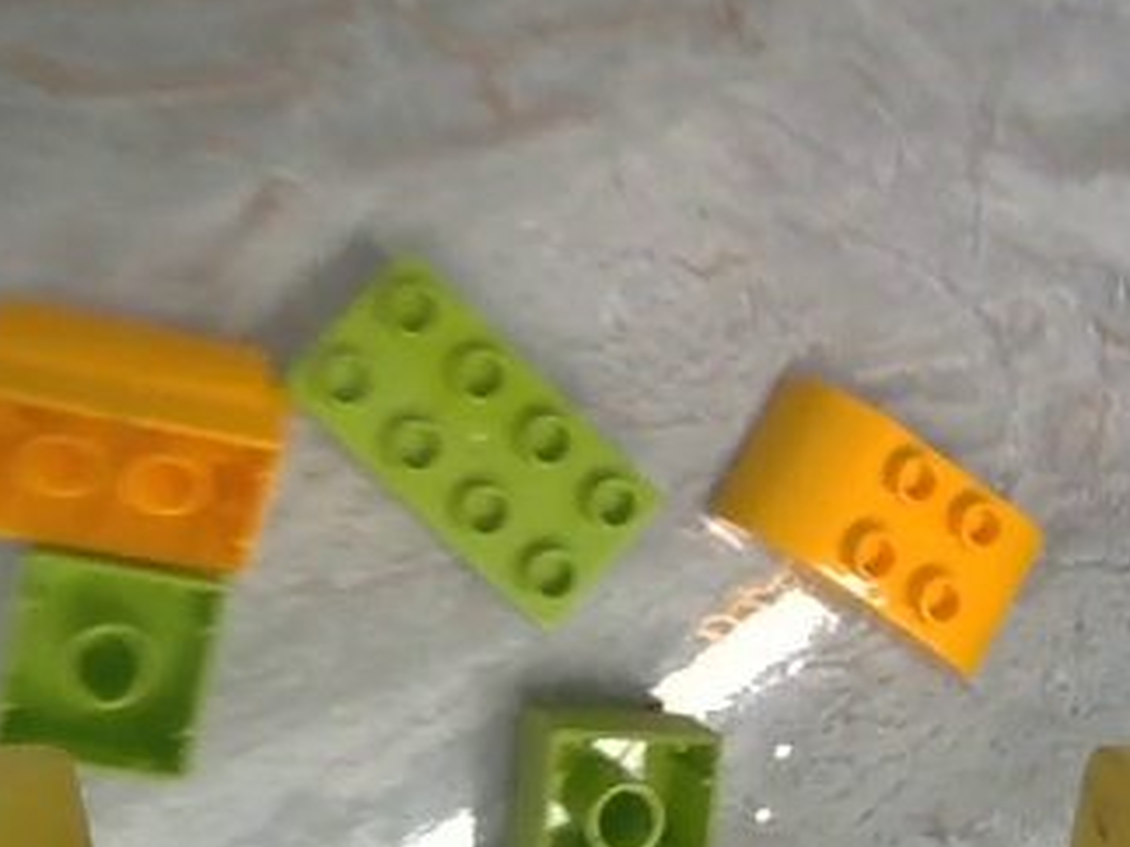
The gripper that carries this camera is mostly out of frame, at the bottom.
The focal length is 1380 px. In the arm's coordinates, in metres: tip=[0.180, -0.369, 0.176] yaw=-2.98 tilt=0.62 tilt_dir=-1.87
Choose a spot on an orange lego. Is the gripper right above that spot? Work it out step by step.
Orange lego: pixel (834, 481)
Where the gripper would land: (313, 590)
Gap right in the picture ≈ 0.093 m
Gap up in the picture ≈ 0.019 m
Picture right, in the arm's axes = (cos(yaw), sin(yaw)) = (cos(-2.98), sin(-2.98)) = (-0.987, -0.161)
Picture up, in the arm's axes = (-sin(yaw), cos(yaw)) = (0.161, -0.987)
Move = gap right * picture right + gap up * picture up = 0.093 * (-0.987, -0.161) + 0.019 * (0.161, -0.987) = (-0.089, -0.034) m
New position = tip + move = (0.180, -0.369) + (-0.089, -0.034) = (0.091, -0.403) m
Distance to move = sqrt((-0.089)^2 + (-0.034)^2) = 0.095 m
Lined up (within 0.02 m)? 0.095 >= 0.02, so no
